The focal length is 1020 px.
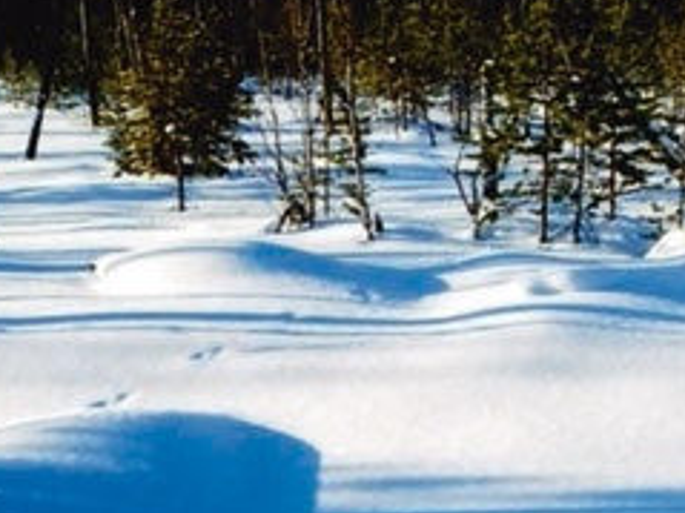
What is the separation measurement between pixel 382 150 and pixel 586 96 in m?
11.2

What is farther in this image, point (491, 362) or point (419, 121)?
point (419, 121)

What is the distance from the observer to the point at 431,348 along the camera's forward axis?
7091 millimetres

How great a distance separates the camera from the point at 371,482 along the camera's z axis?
5114mm

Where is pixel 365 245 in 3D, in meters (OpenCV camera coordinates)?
(0.29, -0.12, 11.77)

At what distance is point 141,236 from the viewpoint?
520 inches

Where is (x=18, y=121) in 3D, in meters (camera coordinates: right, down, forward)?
(-8.71, -3.58, 31.17)

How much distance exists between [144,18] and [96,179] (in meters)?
3.60

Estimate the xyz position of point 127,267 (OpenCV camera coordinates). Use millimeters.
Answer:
(-1984, 143, 10332)

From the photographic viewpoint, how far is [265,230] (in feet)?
46.2

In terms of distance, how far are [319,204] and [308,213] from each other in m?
2.94

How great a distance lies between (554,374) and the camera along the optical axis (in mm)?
6365

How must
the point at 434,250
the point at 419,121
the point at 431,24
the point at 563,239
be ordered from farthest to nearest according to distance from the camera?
the point at 419,121
the point at 431,24
the point at 563,239
the point at 434,250

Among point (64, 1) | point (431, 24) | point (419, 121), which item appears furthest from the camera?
point (64, 1)

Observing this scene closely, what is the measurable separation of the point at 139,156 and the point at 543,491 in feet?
48.5

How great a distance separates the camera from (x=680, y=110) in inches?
667

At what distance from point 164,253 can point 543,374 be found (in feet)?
16.2

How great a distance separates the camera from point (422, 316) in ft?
26.4

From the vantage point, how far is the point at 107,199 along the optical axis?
57.2 feet

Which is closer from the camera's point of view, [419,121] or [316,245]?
[316,245]

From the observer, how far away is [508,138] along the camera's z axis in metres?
12.8

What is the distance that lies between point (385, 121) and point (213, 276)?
2099 centimetres
